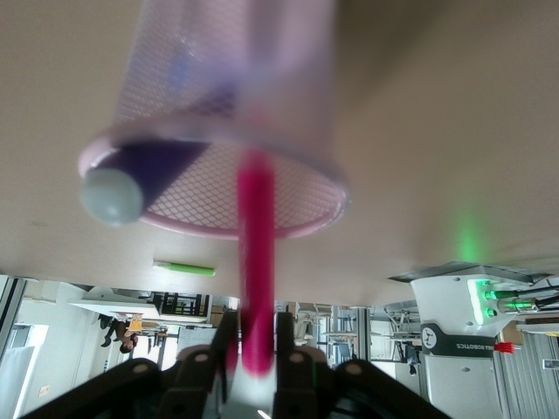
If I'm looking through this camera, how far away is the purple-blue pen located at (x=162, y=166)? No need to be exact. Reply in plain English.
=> From the lens, the purple-blue pen located at (x=162, y=166) is about 93 mm away.
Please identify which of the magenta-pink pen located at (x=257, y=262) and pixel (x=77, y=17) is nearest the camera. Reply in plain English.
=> Between the magenta-pink pen located at (x=257, y=262) and pixel (x=77, y=17), the one closer to the camera is the magenta-pink pen located at (x=257, y=262).
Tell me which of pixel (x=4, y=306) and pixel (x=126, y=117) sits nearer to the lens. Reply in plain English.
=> Of pixel (x=126, y=117) and pixel (x=4, y=306), the one nearer the lens is pixel (x=126, y=117).
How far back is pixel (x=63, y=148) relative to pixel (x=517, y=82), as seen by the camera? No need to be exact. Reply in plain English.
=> The depth of pixel (x=63, y=148) minus the depth of pixel (x=517, y=82) comes out to 96 mm.
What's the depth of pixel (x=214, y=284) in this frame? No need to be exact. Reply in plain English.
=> The distance from the camera to pixel (x=214, y=284) is 943 mm.
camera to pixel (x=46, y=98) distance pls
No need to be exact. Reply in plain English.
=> In this image, the depth of pixel (x=46, y=98) is roughly 224 mm.
